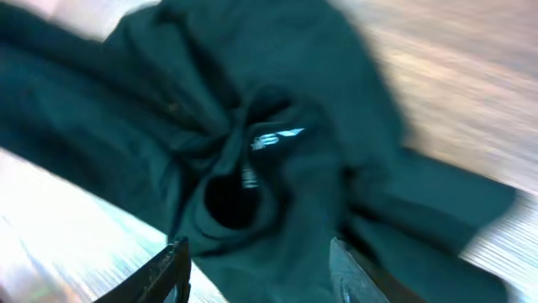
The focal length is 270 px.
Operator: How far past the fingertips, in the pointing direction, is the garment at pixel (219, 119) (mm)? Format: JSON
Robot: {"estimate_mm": 149}
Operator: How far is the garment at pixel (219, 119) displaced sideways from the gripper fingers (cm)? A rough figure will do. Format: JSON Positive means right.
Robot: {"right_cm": -4}
